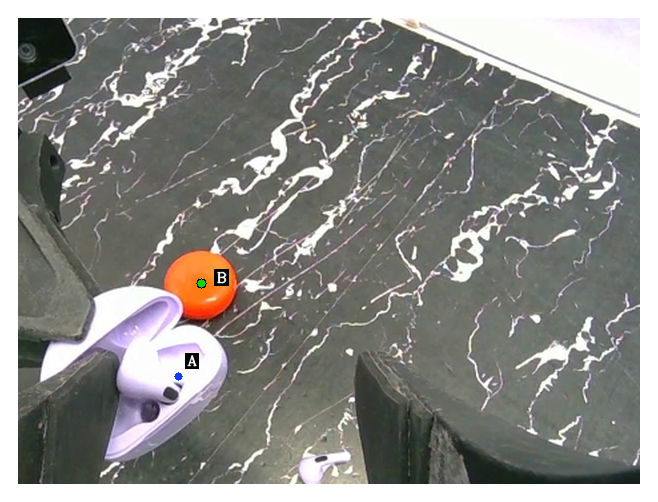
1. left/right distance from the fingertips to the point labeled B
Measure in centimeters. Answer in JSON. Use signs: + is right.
{"right_cm": -3.3}
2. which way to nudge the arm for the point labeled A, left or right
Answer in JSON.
{"result": "left"}
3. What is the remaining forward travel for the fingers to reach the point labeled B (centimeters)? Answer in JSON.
{"result_cm": 15.3}
